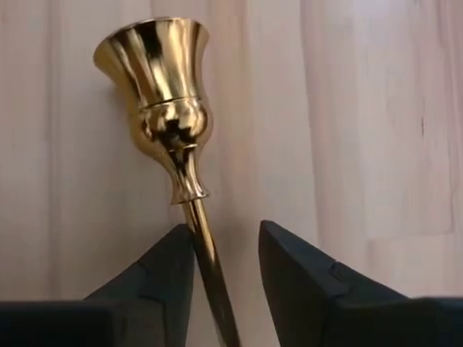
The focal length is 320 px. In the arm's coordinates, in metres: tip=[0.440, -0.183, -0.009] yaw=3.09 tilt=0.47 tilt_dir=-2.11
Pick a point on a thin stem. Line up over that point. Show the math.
Thin stem: pixel (203, 242)
Spot straight below the gripper: (226, 233)
Error right in the picture ≈ -0.013 m
Error up in the picture ≈ -0.001 m
Picture right, in the arm's axes = (cos(yaw), sin(yaw)) = (cos(3.09), sin(3.09)) = (-0.999, 0.052)
Picture up, in the arm's axes = (-sin(yaw), cos(yaw)) = (-0.052, -0.999)
Move = error right * picture right + error up * picture up = -0.013 * (-0.999, 0.052) + (-0.001) * (-0.052, -0.999) = (0.013, 0.000) m
Target = tip + move = (0.440, -0.183) + (0.013, 0.000) = (0.453, -0.183) m
Distance to move = sqrt(0.013^2 + 0.000^2) = 0.013 m
Lined up before moving (within 0.02 m)? 0.013 < 0.02, so yes
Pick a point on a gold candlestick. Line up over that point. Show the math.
Gold candlestick: pixel (170, 119)
Spot straight below the gripper: (226, 233)
Error right in the picture ≈ -0.024 m
Error up in the picture ≈ 0.032 m
Picture right, in the arm's axes = (cos(yaw), sin(yaw)) = (cos(3.09), sin(3.09)) = (-0.999, 0.052)
Picture up, in the arm's axes = (-sin(yaw), cos(yaw)) = (-0.052, -0.999)
Move = error right * picture right + error up * picture up = -0.024 * (-0.999, 0.052) + 0.032 * (-0.052, -0.999) = (0.022, -0.033) m
Target = tip + move = (0.440, -0.183) + (0.022, -0.033) = (0.462, -0.216) m
Distance to move = sqrt(0.022^2 + (-0.033)^2) = 0.040 m
Lined up before moving (within 0.02 m)? 0.040 >= 0.02, so no
